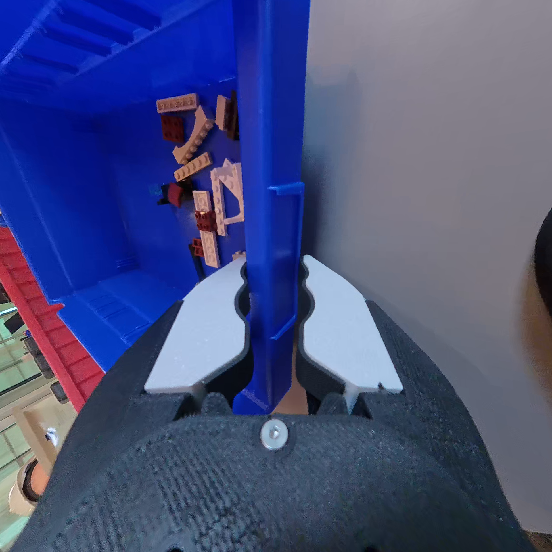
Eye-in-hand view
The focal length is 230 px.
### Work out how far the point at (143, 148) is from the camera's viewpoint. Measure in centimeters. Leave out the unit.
21

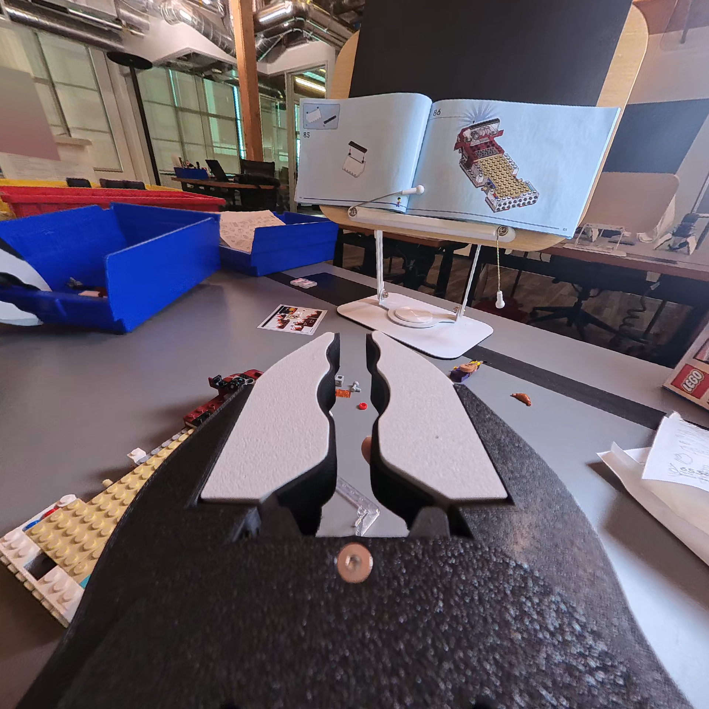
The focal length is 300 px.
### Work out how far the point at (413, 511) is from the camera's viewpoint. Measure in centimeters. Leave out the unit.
7

